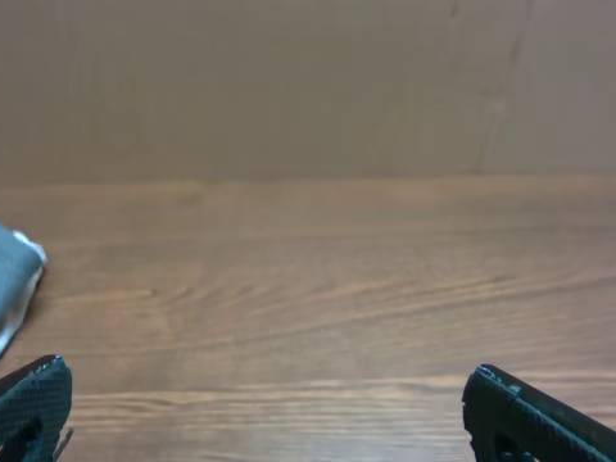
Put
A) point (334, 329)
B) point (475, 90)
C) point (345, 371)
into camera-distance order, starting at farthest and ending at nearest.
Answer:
point (475, 90) > point (334, 329) > point (345, 371)

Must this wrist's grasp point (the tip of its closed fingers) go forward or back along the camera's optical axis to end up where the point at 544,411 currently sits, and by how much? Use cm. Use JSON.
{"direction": "back", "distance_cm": 2.1}

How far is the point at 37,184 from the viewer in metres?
0.58

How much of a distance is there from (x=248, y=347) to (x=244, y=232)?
0.18m

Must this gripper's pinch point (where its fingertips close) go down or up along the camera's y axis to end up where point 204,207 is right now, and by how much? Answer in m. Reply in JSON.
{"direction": "up", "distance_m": 0.066}

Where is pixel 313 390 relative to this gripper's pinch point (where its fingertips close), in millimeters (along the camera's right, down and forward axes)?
(13, 89, 226)

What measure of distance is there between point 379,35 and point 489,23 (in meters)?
0.14

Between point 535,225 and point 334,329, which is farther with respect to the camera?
point 535,225

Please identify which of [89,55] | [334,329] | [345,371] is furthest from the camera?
[89,55]

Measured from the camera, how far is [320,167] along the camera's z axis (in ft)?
2.08

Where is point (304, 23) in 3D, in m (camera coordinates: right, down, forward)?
(-0.005, -0.257, 0.518)

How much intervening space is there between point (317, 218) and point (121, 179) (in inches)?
11.88

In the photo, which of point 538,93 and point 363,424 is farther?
point 538,93

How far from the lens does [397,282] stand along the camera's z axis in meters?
0.44

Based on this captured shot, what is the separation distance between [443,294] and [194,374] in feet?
0.82

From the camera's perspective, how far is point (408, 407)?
31.4cm

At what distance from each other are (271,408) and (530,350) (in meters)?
0.23

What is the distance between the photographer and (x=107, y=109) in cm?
53.8

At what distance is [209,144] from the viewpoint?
587 mm

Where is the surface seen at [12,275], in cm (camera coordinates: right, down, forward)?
(-24.0, 3.6, 31.6)

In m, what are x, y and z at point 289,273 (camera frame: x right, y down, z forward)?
(-0.020, 0.045, 0.437)

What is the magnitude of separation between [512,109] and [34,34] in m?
0.65

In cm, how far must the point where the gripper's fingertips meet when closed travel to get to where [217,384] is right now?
24.7

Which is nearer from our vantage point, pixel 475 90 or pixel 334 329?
pixel 334 329

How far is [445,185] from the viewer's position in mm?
635

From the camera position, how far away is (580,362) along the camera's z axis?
363 millimetres

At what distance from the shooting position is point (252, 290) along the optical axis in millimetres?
412
